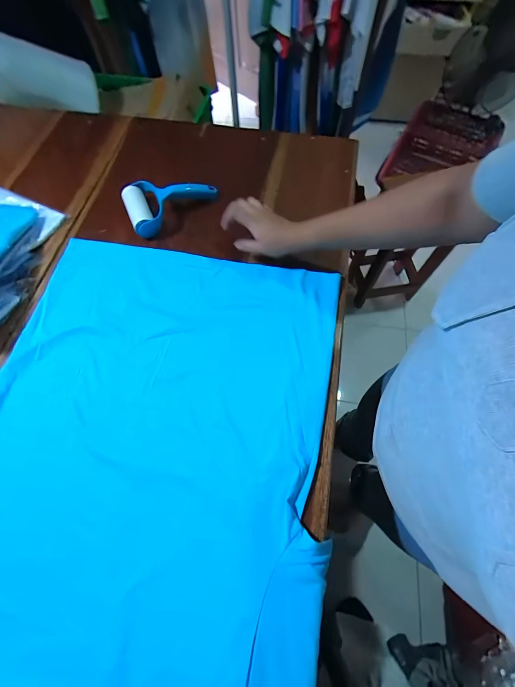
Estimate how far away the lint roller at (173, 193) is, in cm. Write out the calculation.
Endpoints: (137, 235), (214, 186)
Actual size: about 18.7 cm
Size in pixels = sqrt((214 - 137)^2 + (235 - 186)^2) = 91 px
Focal length: about 290 px
Distance from the camera = focal length * actual size / size in pixels = 290 * 18.7 / 91 = 59.6 cm
